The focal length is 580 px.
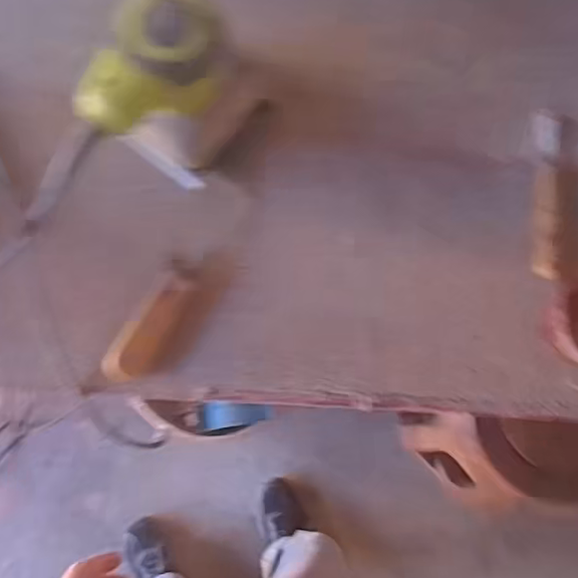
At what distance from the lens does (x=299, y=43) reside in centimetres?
51.4

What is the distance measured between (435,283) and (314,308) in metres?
0.104

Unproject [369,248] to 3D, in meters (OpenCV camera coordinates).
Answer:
(0.071, -0.034, 0.508)

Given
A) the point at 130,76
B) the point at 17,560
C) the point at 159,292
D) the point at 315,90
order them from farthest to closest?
1. the point at 17,560
2. the point at 315,90
3. the point at 159,292
4. the point at 130,76

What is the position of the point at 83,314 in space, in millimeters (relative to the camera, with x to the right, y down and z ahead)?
(-174, 23, 492)

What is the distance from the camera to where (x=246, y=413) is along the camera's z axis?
0.888m

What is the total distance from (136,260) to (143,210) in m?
0.044

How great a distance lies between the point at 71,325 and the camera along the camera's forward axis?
1.580 feet

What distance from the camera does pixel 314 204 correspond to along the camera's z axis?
520 mm

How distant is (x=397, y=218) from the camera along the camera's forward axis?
0.505 m

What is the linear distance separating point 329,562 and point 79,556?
0.582 meters

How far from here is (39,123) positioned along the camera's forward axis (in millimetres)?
541

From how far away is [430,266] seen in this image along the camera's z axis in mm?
491

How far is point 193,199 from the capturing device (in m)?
0.488

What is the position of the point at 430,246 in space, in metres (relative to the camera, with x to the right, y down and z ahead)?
(0.121, -0.035, 0.495)

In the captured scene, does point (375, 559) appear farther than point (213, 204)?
Yes

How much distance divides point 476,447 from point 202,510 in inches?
25.01

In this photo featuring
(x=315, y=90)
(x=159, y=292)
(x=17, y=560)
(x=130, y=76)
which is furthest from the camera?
(x=17, y=560)

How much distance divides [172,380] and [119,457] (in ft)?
2.616

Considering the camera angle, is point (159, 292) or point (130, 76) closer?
point (130, 76)

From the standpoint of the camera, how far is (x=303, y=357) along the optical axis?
48.8 cm

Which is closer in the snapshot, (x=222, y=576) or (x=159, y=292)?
(x=159, y=292)

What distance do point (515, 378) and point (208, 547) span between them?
93.1 centimetres
